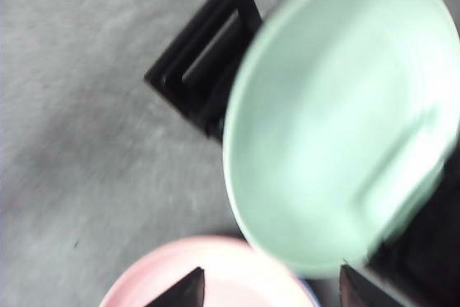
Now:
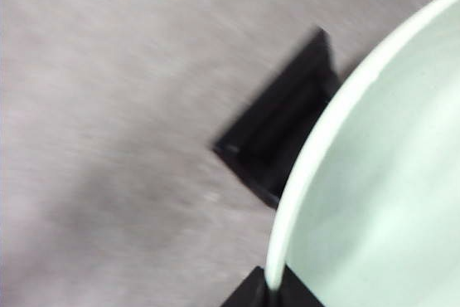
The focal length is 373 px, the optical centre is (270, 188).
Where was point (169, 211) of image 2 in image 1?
[122, 147]
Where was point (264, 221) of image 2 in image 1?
[204, 150]
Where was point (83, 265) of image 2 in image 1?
[48, 199]
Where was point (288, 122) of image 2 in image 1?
[216, 54]
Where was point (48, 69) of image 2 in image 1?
[10, 29]
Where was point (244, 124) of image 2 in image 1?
[170, 52]
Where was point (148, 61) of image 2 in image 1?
[99, 15]
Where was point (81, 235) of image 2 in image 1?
[45, 173]
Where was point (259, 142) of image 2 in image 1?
[188, 70]
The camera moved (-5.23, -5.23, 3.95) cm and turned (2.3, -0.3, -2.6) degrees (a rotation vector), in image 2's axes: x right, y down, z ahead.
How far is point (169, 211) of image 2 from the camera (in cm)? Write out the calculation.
In image 1: (122, 147)
Lens distortion: small
Without the rotation = (122, 147) rotated by (-2.3, 0.3, 2.6) degrees = (126, 156)
Parallax in y = 156 - 211 = -55 px
Pixels from centre = 156 - 188 = -32 px
Depth = (focal length * move down - pixels from centre * move ahead) / parallax = (373 * (-5.23) - (-32) * 3.95) / (-55) = (-1950.79 - (-126.4)) / (-55) = -1824.39 / (-55) = 33.2 cm
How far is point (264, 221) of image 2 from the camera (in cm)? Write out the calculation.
In image 1: (204, 150)
Lens distortion: small
Without the rotation = (204, 150) rotated by (-2.3, 0.3, 2.6) degrees = (208, 162)
Parallax in y = 162 - 221 = -59 px
Pixels from centre = 162 - 188 = -26 px
Depth = (focal length * move down - pixels from centre * move ahead) / parallax = (373 * (-5.23) - (-26) * 3.95) / (-59) = (-1950.79 - (-102.7)) / (-59) = -1848.09 / (-59) = 31.3 cm
